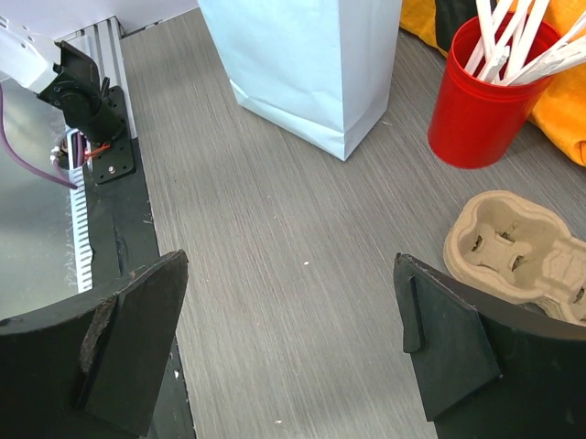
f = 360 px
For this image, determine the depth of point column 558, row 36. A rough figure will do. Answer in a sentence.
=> The range from the camera to point column 558, row 36 is 356 mm.
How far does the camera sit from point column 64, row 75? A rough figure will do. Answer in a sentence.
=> In camera coordinates, point column 64, row 75 has a depth of 470 mm.
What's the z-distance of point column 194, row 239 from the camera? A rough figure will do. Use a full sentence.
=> The distance from the camera to point column 194, row 239 comes out to 509 mm.
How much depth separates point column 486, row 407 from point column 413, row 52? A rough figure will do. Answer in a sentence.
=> The additional distance from the camera to point column 413, row 52, beyond point column 486, row 407, is 495 mm.
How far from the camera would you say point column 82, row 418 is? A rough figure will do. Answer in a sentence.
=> The distance between the lens and point column 82, row 418 is 79 mm.
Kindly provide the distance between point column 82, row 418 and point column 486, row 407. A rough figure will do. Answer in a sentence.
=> Going straight from point column 82, row 418 to point column 486, row 407 covers 89 mm.
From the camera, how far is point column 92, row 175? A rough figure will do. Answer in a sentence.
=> In camera coordinates, point column 92, row 175 has a depth of 582 mm.
